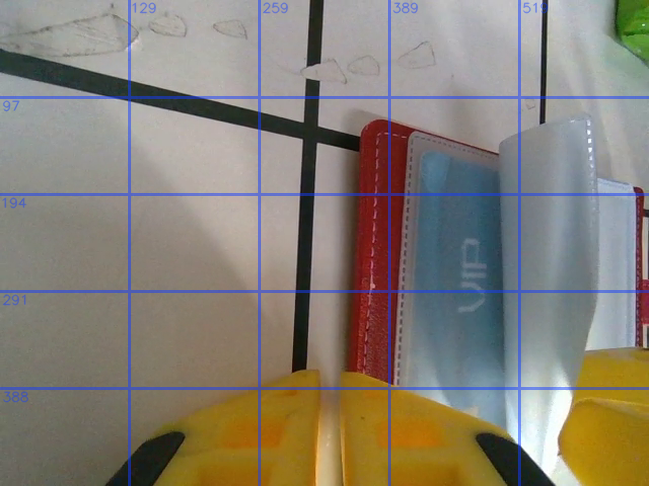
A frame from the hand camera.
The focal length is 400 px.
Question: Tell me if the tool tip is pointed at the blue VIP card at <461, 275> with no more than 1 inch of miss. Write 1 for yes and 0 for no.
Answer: 0

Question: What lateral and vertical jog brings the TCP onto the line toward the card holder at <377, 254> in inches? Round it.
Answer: 0 inches right, 1 inch up.

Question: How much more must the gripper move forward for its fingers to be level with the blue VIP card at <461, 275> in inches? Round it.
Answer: 1 inch.

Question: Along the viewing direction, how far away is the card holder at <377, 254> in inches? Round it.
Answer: 4 inches.

